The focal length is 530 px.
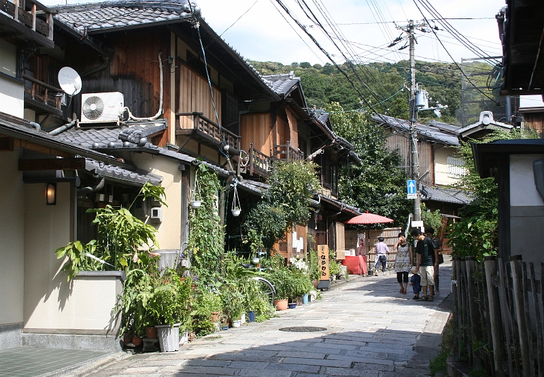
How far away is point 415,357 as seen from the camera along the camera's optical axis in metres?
8.34

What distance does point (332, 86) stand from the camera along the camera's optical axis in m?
46.0

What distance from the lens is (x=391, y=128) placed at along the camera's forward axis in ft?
126

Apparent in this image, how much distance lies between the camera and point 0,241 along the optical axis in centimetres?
873

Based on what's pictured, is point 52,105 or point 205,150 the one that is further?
point 205,150

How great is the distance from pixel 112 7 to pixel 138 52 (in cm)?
220

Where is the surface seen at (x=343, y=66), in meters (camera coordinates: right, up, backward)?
(5.80, 9.96, -43.59)

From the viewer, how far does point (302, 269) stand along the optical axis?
17.0 metres

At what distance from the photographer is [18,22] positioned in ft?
31.9

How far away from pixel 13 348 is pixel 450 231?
404 inches

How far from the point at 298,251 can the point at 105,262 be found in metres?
11.3

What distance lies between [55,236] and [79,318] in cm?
148

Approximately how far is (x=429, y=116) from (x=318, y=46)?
1764 inches

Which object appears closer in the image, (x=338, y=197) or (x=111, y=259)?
(x=111, y=259)

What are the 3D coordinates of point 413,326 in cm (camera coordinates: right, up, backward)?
(296, -290, -1120)

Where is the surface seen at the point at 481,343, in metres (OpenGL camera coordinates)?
(2.47, -1.83, -6.31)

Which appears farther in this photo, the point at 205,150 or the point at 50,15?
the point at 205,150

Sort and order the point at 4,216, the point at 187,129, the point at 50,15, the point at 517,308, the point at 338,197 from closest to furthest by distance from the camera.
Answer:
the point at 517,308 < the point at 4,216 < the point at 50,15 < the point at 187,129 < the point at 338,197

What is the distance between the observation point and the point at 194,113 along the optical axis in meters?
13.5

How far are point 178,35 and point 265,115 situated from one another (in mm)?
6391

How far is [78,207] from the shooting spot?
11.2m

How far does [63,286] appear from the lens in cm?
902

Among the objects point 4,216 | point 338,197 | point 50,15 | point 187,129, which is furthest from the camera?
point 338,197
